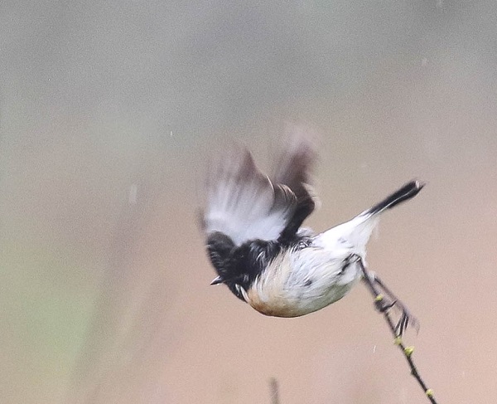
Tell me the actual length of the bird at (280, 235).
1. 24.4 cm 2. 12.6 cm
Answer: 2.
